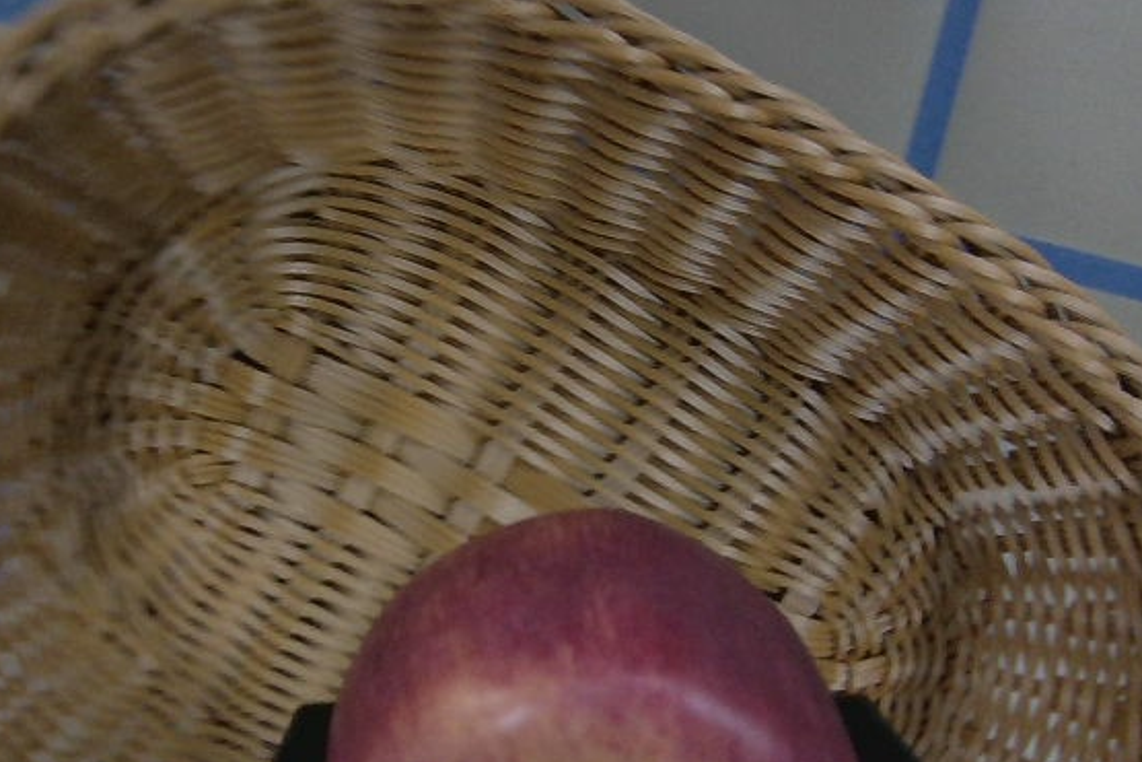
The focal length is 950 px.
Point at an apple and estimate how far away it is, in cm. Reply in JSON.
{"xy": [579, 707], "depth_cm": 11.8}
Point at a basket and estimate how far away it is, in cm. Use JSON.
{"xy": [324, 254], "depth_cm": 25.8}
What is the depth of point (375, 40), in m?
0.218
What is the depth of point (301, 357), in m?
0.260
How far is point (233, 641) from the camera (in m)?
0.265
